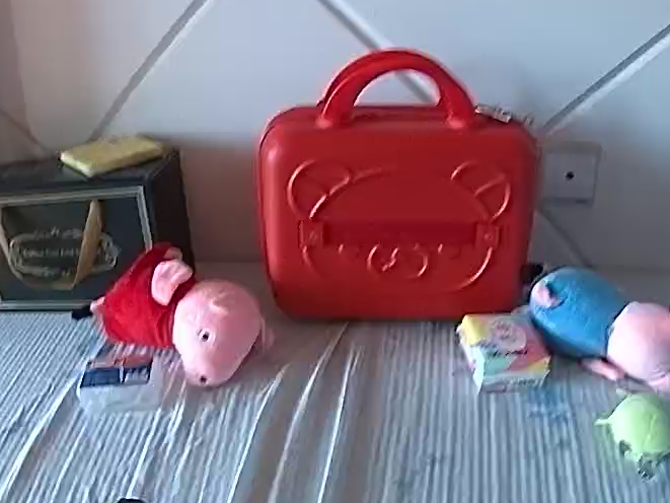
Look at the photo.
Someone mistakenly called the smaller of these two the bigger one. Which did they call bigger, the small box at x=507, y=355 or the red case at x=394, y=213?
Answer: the small box
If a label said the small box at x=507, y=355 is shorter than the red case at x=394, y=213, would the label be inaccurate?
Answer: no
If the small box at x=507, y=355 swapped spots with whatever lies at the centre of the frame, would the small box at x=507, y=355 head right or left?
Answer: left
